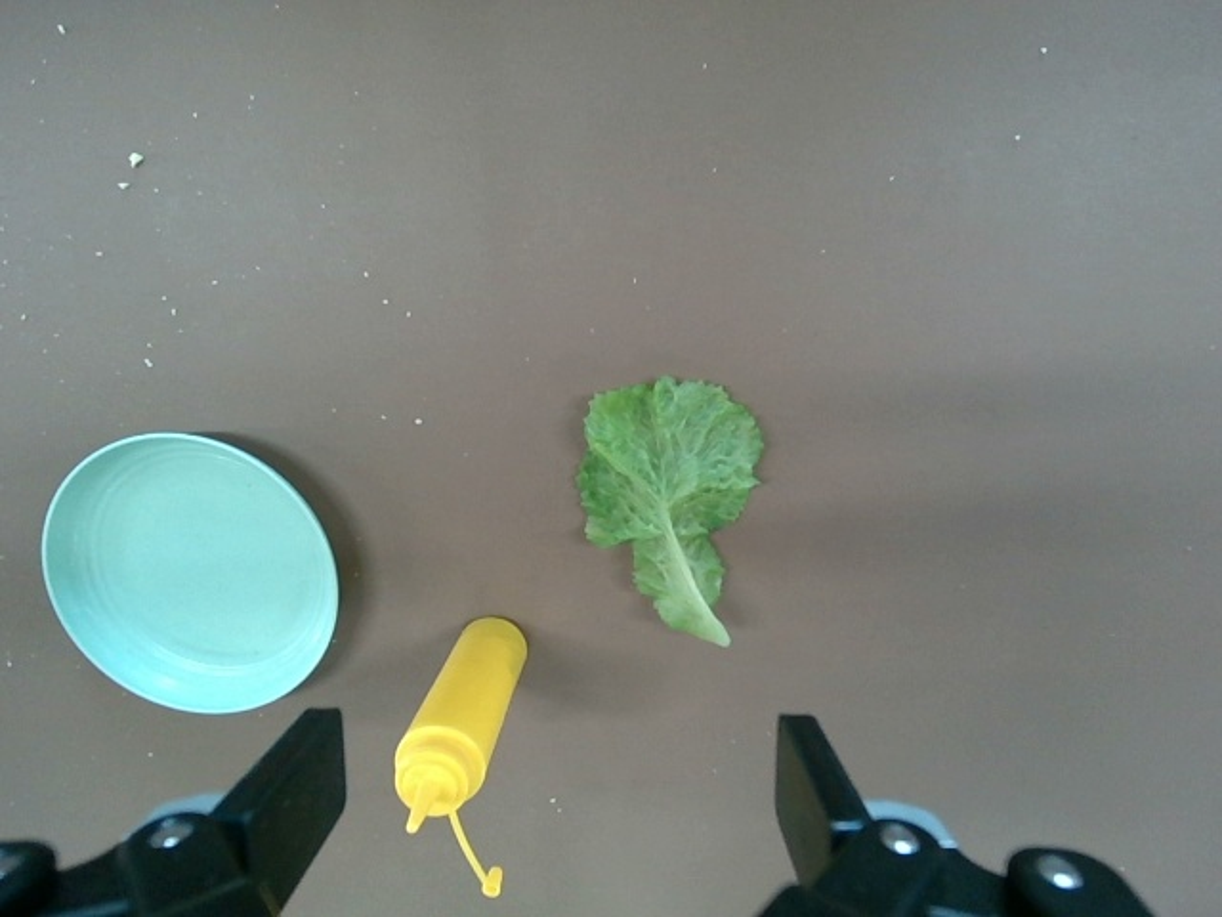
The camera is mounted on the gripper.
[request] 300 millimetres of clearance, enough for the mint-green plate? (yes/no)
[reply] Yes.
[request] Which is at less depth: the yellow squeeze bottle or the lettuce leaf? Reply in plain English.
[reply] The nearer one is the yellow squeeze bottle.
